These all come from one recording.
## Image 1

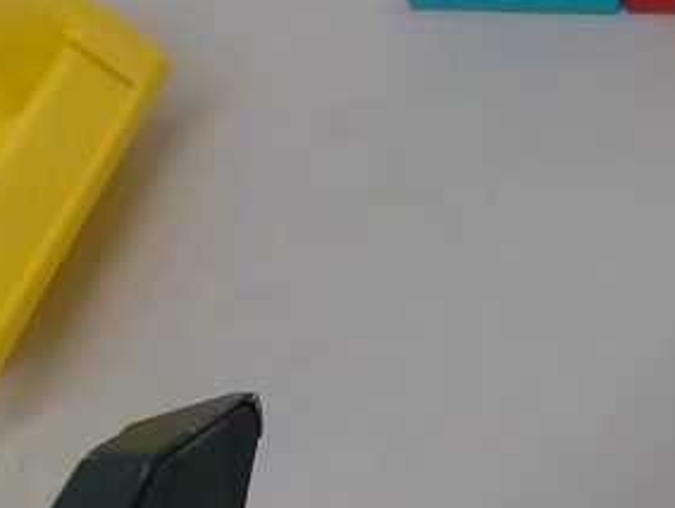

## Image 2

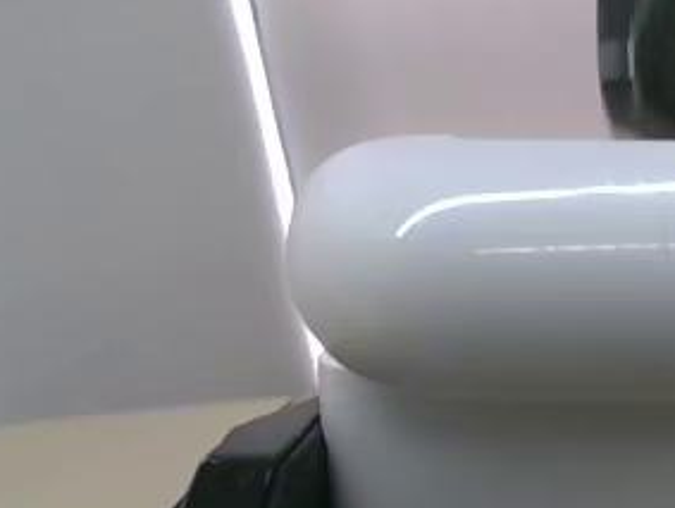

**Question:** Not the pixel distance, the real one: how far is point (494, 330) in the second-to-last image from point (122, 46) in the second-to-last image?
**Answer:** The actual distance between point (494, 330) in the second-to-last image and point (122, 46) in the second-to-last image is close to 5.3 inches.

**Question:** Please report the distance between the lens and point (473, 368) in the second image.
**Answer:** Point (473, 368) in the second image appears at a camera distance of 2.9 inches.

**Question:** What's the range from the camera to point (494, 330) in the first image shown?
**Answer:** Seen from the camera, point (494, 330) in the first image shown lies at a depth of 9.6 inches.

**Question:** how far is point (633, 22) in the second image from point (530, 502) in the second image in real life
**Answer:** As the crow flies, point (530, 502) in the second image to point (633, 22) in the second image is 3.4 inches.

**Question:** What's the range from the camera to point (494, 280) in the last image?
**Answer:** The depth of point (494, 280) in the last image is 2.9 inches.

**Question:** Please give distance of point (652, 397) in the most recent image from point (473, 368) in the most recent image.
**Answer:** Point (652, 397) in the most recent image and point (473, 368) in the most recent image sit about 0.6 inches from each other.

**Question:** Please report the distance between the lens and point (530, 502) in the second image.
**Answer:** The camera is separated from point (530, 502) in the second image by 3.3 inches.

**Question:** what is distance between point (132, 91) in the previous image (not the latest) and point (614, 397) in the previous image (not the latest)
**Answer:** A straight line from point (132, 91) in the previous image (not the latest) to point (614, 397) in the previous image (not the latest) would be 6.4 inches long.

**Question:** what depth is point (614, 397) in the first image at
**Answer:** The depth of point (614, 397) in the first image is 8.8 inches.

